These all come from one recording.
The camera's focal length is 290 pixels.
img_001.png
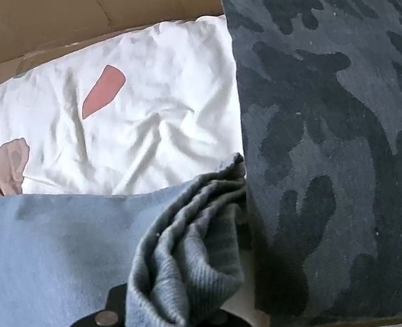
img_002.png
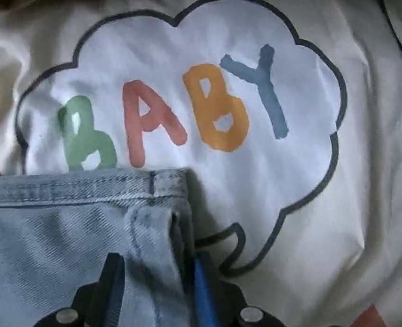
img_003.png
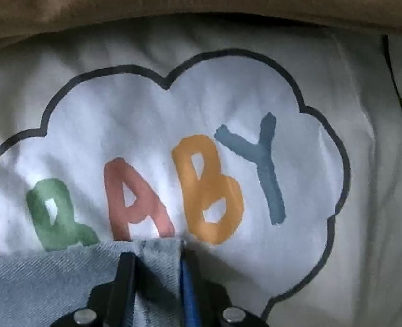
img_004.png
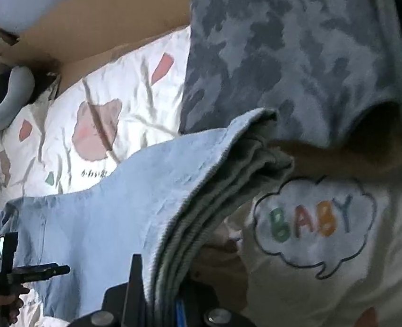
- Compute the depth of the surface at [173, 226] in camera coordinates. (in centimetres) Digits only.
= 9.6
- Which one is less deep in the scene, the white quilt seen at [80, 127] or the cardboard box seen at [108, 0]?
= cardboard box
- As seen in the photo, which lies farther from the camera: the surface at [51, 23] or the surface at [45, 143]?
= surface at [45, 143]
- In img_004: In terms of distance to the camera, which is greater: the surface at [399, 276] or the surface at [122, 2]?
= surface at [122, 2]
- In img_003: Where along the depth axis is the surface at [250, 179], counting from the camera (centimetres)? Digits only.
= 13.4
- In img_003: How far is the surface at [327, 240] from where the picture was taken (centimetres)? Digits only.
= 13.8
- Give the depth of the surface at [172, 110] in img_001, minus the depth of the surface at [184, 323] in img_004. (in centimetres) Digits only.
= 23.8
